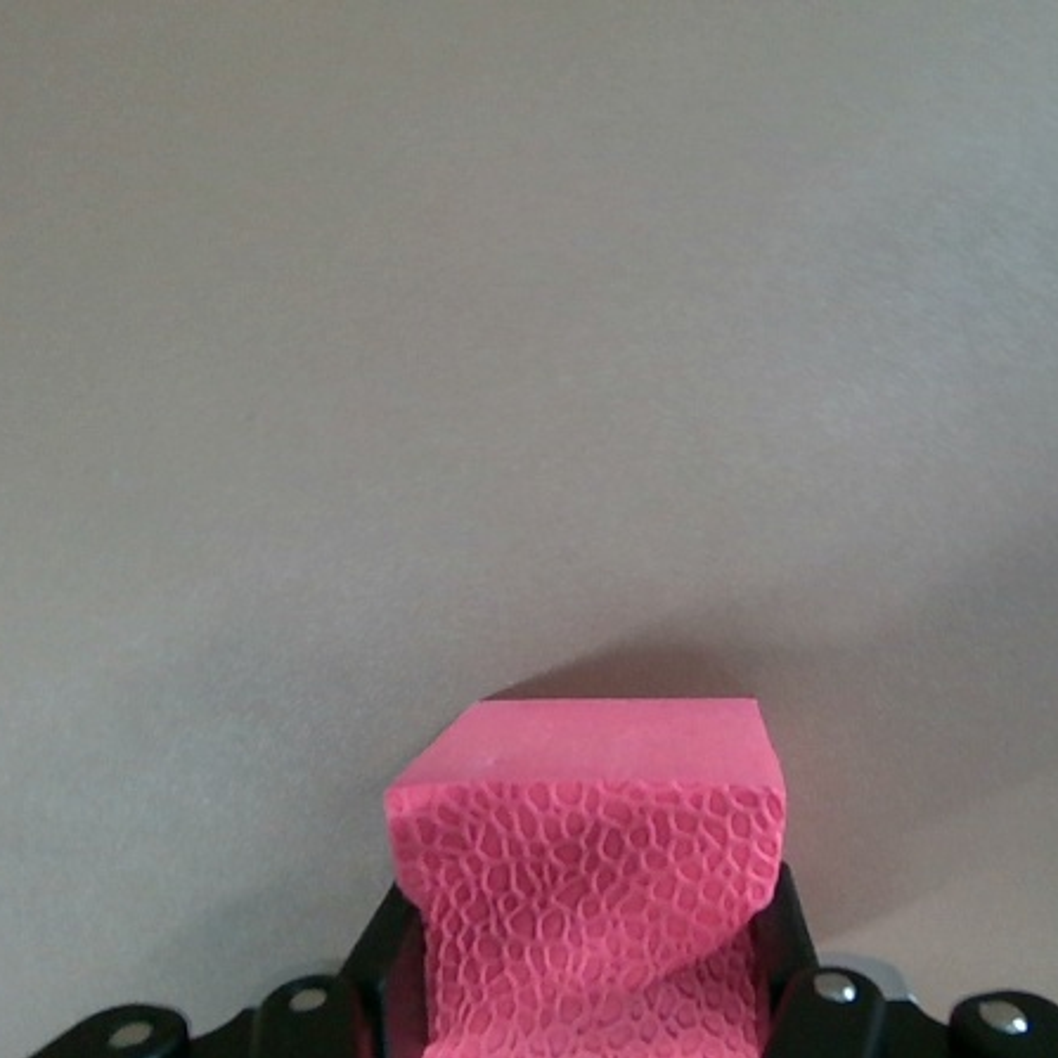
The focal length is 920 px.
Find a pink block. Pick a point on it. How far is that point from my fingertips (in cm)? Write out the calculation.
Where the fingertips would meet: at (593, 905), depth ~ 16.4 cm
Pink block: at (588, 846), depth ~ 13.8 cm
Forward = object depth - fingertip depth = 13.8 - 16.4 = -2.6 cm
Right of the fingertips ~ 0.1 cm
Down from the fingertips ~ -1.9 cm
Total distance = sqrt(forward**2 + right**2 + down**2) = sqrt((-2.6)**2 + 0.1**2 + (-1.9)**2) = 3.2 cm
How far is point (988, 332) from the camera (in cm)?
18.7
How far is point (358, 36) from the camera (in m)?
0.19
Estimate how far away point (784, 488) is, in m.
0.19
